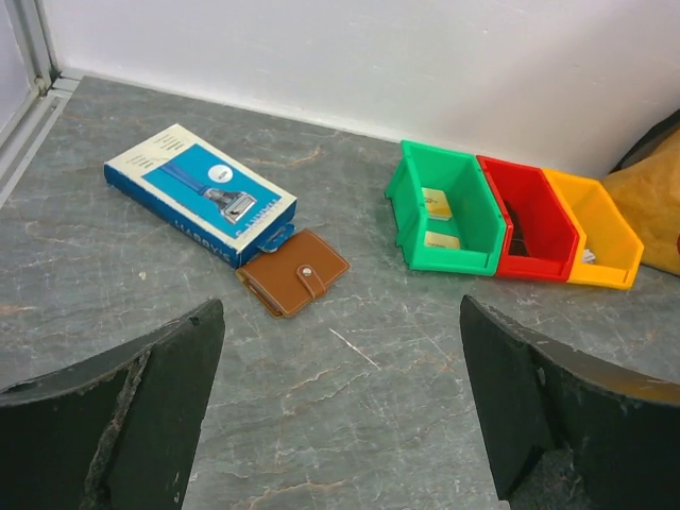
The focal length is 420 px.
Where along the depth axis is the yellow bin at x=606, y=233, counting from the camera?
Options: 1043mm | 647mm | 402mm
647mm
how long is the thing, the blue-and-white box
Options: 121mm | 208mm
208mm
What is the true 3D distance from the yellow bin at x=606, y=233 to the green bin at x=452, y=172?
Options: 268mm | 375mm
268mm
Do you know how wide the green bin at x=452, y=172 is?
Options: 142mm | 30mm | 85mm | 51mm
142mm
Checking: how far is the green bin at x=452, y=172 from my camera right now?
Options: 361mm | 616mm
616mm
